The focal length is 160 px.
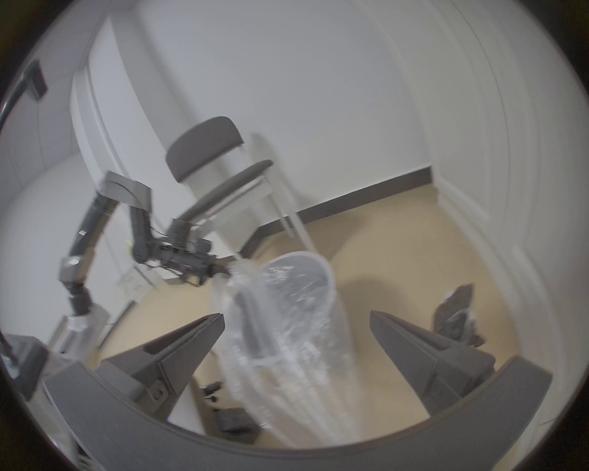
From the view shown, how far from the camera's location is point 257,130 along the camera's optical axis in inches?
29.60

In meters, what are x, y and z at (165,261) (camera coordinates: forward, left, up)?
(0.314, 0.309, -0.060)

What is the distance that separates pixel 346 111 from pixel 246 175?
0.583 meters

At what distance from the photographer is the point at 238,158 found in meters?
0.873

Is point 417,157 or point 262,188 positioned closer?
point 262,188

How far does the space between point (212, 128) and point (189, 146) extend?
0.142m

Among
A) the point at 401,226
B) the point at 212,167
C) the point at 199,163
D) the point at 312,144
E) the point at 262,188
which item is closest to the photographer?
the point at 262,188

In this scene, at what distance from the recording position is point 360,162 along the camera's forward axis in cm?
72.1

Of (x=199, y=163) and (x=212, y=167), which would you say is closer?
(x=199, y=163)

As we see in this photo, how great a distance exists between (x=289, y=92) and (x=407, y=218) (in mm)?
793

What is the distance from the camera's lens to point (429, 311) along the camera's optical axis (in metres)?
0.288

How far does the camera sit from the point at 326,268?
258 millimetres

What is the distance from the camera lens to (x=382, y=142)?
0.632m

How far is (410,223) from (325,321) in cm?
58.8

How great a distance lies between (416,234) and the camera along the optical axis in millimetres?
492

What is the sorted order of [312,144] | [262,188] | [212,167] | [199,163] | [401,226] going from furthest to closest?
1. [212,167]
2. [312,144]
3. [199,163]
4. [401,226]
5. [262,188]

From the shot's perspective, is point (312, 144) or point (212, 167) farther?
point (212, 167)

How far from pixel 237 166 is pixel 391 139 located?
2.831 ft

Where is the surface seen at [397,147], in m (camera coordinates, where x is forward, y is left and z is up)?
(0.622, -0.497, 0.427)

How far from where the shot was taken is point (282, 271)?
36.2 centimetres

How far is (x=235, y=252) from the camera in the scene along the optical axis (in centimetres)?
87.9

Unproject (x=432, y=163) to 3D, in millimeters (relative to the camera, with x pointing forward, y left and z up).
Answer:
(452, -527, 276)

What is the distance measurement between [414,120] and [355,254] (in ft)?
2.268
